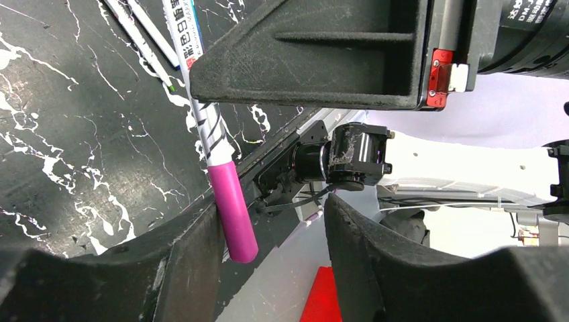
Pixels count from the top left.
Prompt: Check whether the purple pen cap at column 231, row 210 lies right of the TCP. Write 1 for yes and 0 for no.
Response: 0

